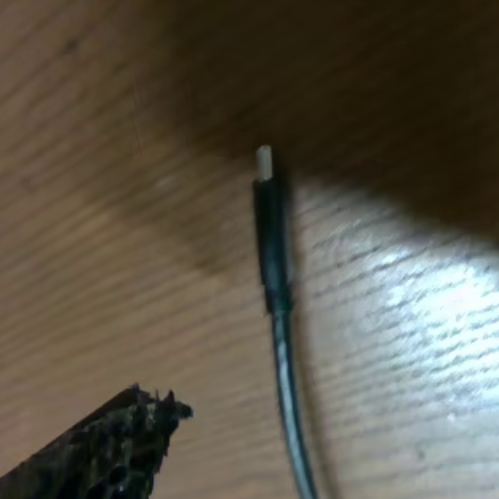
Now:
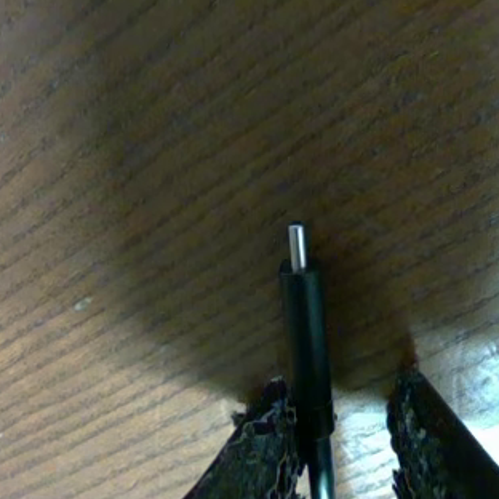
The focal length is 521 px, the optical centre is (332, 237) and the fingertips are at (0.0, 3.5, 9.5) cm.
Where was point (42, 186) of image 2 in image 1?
[143, 80]
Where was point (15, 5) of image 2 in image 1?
out of view
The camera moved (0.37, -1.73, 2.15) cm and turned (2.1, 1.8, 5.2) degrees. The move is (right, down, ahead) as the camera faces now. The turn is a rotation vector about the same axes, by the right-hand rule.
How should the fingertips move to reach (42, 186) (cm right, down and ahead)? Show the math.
Match in image 1: (143, 80)
Lens distortion: small
Corrected for the turn = (143, 80) rotated by (-2.1, -1.8, -5.2) degrees = (114, 117)
Disparity in x = 114 - 42 = 72 px
Pixels from centre = 114 - 332 = -218 px
Depth = (focal length * move right - pixels from centre * move ahead) / disparity = (521 * 0.37 - (-218) * 2.15) / 72 = (192.77 - (-468.7)) / 72 = 661.47 / 72 = 9.2 cm
Right of the camera = (x - centre x) * depth / focal length = (42 - 332) * 9.2 / 521 = -5.1 cm
Down from the camera = (y - centre y) * depth / focal length = (186 - 237) * 9.2 / 521 = -0.9 cm
From the fingertips = (right, down, depth) - fingertips = (-5.1, -0.9, 9.2) - (0.0, 3.5, 9.5) = (-5.1, -4.4, -0.3) cm
Would closing now pinch that exact spot? no
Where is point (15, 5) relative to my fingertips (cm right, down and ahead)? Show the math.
Match in image 1: out of view, so can't triangulate
Estimated depth ≈ 8.0 cm
Right of the camera = (x - centre x) * depth / focal length = (15 - 332) * 8.0 / 521 = -4.9 cm
Down from the camera = (y - centre y) * depth / focal length = (5 - 237) * 8.0 / 521 = -3.6 cm
From the fingertips = (right, down, depth) - fingertips = (-4.9, -3.6, 8.0) - (0.0, 3.5, 9.5) = (-4.9, -7.1, -1.5) cm
Would closing now pinch that exact spot? no
